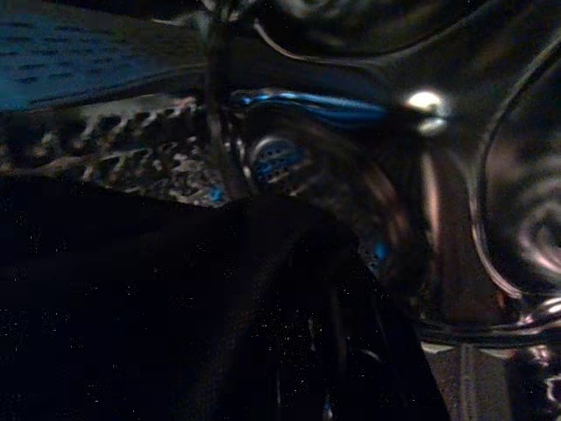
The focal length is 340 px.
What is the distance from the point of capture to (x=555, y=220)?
0.981 feet

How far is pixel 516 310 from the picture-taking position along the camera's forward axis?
0.33 meters

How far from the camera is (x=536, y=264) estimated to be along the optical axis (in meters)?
0.32

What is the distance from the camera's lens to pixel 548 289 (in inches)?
12.44

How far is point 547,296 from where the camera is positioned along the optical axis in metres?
0.32

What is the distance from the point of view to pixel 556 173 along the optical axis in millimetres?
287

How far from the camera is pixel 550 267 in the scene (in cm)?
31.1

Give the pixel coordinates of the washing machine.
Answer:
(455, 175)
